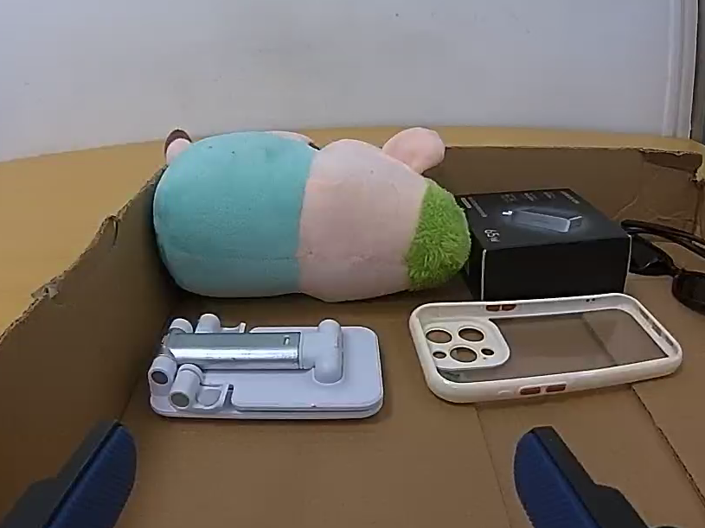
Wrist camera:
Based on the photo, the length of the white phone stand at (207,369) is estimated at 10.6 cm.
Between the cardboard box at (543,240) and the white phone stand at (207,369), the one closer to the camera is the white phone stand.
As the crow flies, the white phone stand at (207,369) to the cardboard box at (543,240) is 20.1 cm.
